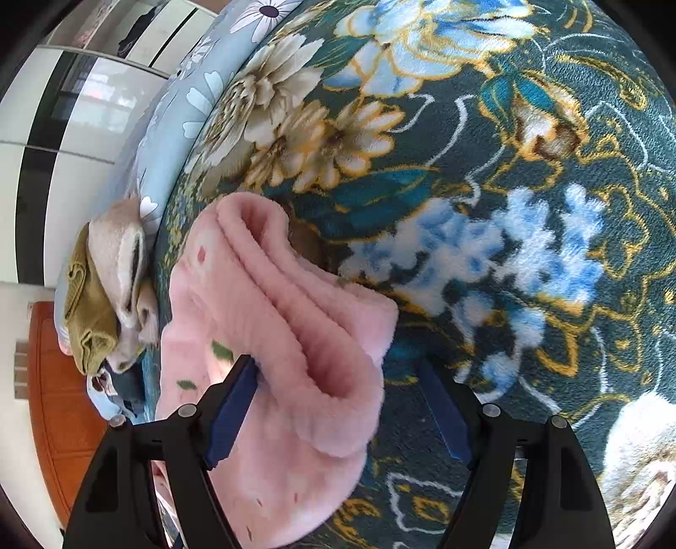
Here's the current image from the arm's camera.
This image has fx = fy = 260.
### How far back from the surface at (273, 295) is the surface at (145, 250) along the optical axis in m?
0.239 m.

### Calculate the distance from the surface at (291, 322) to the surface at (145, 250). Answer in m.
0.402 m.

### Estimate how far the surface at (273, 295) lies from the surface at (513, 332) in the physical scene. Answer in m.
0.107 m.

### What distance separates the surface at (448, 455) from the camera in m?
0.102 m.

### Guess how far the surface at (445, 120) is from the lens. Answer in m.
0.112 m.

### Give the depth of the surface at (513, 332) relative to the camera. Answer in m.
0.092 m.

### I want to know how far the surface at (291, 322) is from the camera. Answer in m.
0.107 m.

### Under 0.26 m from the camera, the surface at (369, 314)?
Yep.

